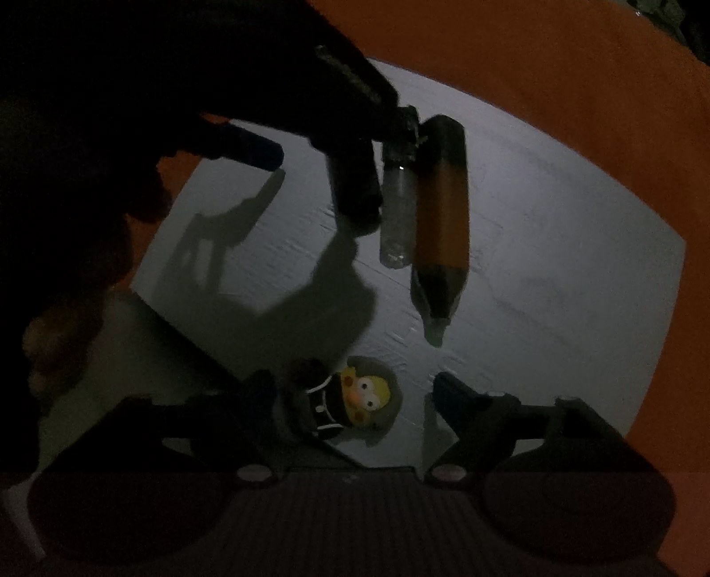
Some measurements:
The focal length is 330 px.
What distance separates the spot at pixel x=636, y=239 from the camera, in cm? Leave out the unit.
16.7
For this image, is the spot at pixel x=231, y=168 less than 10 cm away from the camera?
no
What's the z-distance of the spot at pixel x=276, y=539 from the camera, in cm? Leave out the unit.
4.3
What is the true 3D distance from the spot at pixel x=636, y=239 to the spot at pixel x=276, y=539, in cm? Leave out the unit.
25.3
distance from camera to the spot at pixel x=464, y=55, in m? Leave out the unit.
0.241
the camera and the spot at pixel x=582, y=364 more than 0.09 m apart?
yes
